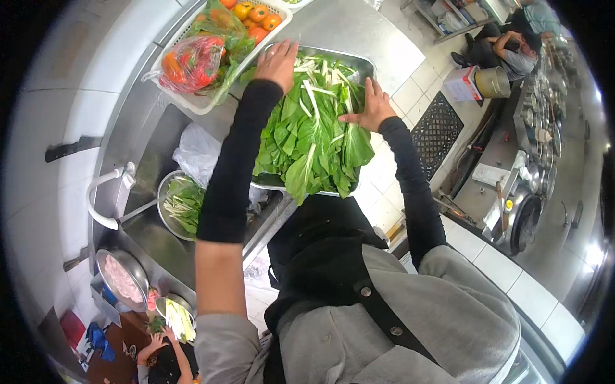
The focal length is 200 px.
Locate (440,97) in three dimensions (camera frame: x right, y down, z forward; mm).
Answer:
(1216, -881, 1378)

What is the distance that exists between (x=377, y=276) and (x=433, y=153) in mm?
1672

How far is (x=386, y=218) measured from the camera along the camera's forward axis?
1596mm

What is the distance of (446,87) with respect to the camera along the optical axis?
1.334 meters

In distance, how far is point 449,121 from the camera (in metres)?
1.446

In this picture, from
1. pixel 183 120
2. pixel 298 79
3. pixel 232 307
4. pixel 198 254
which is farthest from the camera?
pixel 183 120

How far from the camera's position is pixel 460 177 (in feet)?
4.568

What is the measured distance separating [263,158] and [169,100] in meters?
0.391

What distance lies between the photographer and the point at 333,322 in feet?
0.665

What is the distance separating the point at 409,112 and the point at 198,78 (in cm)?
155.3

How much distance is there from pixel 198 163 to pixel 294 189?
0.422 m

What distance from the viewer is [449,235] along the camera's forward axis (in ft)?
3.264

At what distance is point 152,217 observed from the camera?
0.846 metres

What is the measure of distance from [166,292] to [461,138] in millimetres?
2563

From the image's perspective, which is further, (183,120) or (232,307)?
(183,120)

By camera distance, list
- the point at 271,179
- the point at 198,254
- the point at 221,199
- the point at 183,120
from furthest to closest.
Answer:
the point at 183,120
the point at 271,179
the point at 221,199
the point at 198,254

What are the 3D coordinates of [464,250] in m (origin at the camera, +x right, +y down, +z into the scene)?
(0.894, 0.325, 0.841)

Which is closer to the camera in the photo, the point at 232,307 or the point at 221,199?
the point at 232,307

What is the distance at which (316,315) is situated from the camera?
22.9cm

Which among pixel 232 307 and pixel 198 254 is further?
pixel 198 254

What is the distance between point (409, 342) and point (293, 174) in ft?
1.415

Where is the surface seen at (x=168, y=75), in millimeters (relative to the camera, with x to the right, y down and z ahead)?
(-316, -267, 313)

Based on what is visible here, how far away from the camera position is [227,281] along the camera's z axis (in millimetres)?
234
